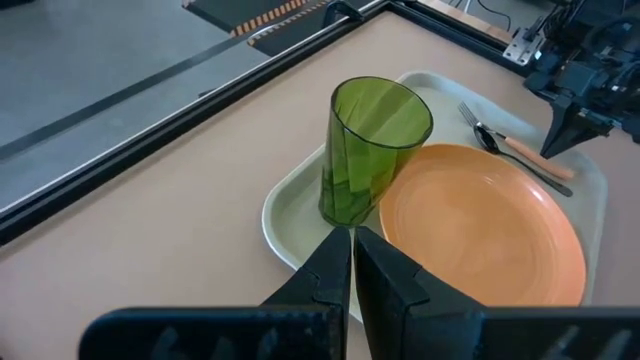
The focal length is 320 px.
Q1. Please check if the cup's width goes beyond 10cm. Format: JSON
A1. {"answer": false}

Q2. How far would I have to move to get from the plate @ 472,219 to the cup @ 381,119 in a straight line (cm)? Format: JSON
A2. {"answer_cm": 20.7}

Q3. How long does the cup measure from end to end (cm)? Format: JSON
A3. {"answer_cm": 14.6}

